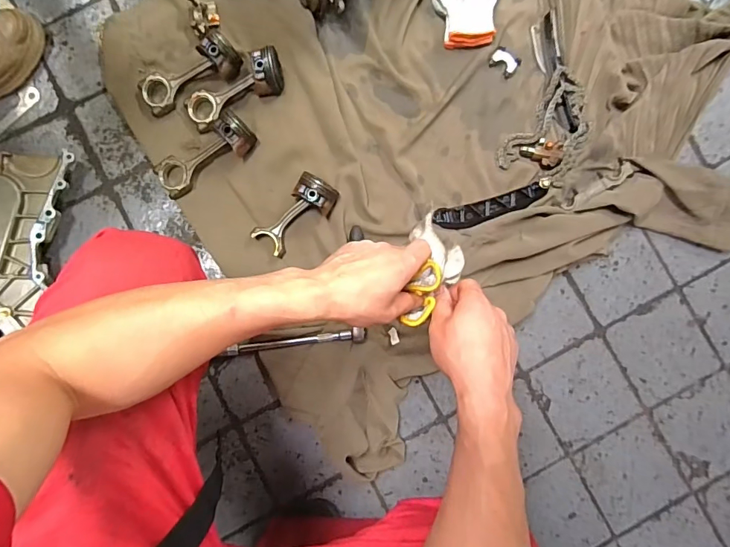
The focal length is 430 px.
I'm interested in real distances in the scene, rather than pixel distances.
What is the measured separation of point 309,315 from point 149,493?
0.218 meters

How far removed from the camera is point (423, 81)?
29.43 inches

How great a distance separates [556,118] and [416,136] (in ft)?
0.800

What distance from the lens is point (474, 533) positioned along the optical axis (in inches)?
14.10

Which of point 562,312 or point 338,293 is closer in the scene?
point 338,293

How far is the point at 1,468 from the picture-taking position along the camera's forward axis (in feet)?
0.685

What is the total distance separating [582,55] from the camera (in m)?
0.750

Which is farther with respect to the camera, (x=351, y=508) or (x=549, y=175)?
(x=549, y=175)

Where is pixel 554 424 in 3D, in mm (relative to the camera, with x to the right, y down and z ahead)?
(308, 250, 741)

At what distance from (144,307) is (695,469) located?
869 millimetres

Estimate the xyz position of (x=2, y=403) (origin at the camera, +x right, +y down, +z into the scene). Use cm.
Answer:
(-21.1, 7.6, 23.0)

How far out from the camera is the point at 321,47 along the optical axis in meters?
0.724

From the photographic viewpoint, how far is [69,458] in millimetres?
354

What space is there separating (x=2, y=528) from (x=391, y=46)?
2.571 ft

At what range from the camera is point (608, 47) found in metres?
0.748

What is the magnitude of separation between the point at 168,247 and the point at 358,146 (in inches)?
16.38

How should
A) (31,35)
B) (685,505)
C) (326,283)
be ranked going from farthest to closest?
(685,505) → (31,35) → (326,283)

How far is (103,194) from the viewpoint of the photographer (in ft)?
2.247

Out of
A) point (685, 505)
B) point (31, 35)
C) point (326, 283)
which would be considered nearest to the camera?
point (326, 283)

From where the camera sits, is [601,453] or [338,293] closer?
[338,293]

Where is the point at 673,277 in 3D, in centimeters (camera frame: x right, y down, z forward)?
(51.6, 0.7, 77.6)

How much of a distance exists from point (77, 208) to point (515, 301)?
74.4 cm

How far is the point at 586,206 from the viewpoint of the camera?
75.5 centimetres
